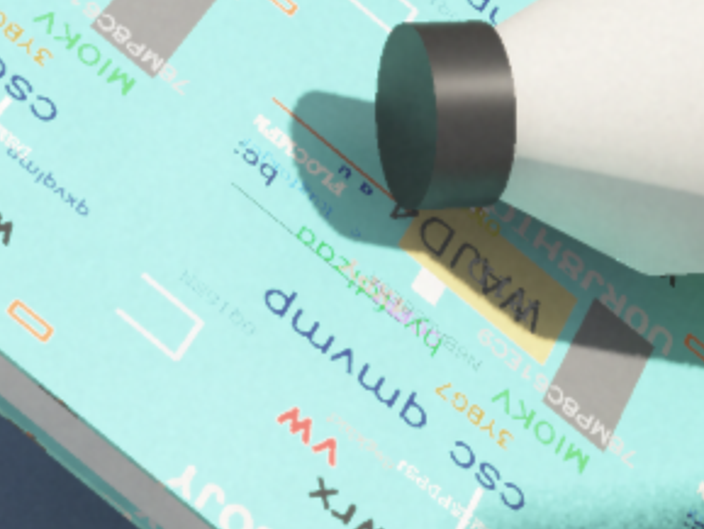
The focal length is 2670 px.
The book near column 269, row 276 appears at a camera distance of 41.2cm.
The point at column 534, row 103 is at a depth of 42.0cm.
Along the camera's viewing axis, the point at column 556, row 415 is 43.1cm out.
From the lens, the point at column 98, row 432 is about 37.6cm away.
